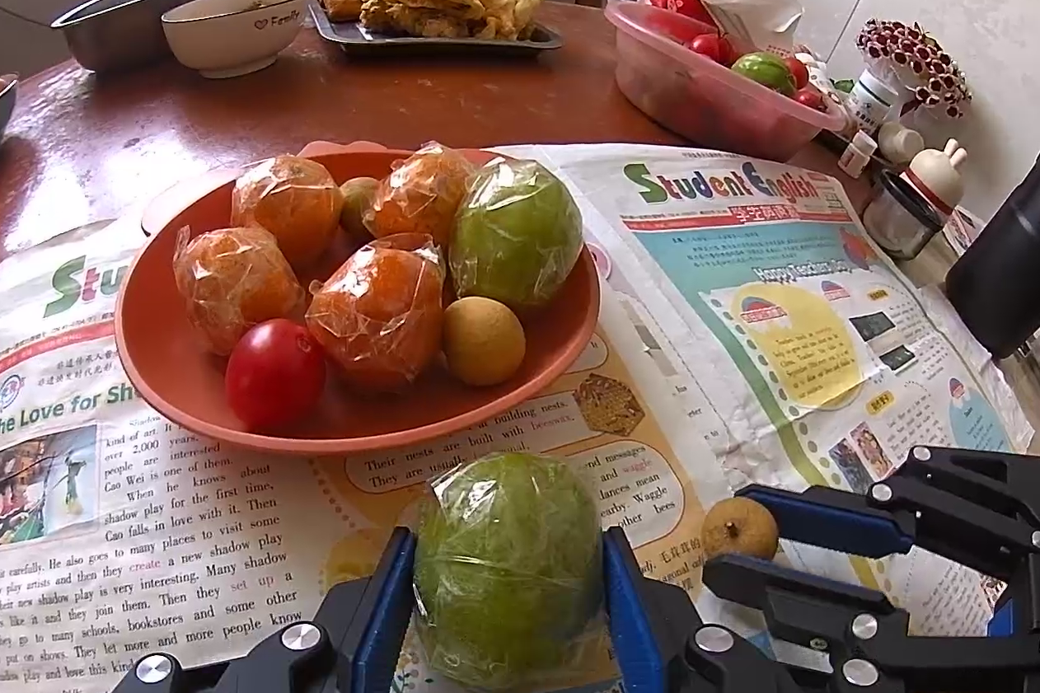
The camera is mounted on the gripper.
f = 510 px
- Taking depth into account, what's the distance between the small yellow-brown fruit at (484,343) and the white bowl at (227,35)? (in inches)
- roughly 12.0 in
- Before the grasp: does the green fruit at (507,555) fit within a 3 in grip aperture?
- yep
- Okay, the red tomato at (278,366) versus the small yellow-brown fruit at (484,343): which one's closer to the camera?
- the red tomato
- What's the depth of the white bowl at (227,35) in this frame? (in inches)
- roughly 8.8 in
